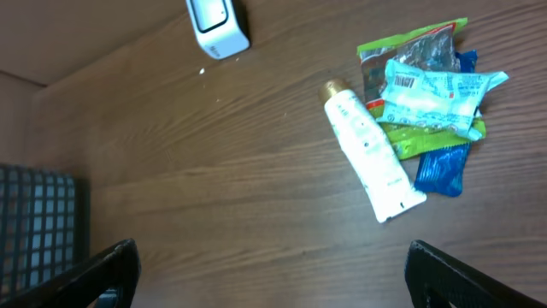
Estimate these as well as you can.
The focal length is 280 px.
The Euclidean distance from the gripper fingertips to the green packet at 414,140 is 34cm.
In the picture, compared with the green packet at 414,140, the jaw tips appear lower.
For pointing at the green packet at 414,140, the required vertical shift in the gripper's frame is down.
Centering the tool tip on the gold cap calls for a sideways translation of 9cm right.
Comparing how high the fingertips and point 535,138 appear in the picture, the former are lower.
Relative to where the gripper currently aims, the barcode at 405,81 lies 16cm right and 1cm up.
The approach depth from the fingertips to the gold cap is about 34cm.
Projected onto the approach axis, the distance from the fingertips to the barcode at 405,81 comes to 28cm.
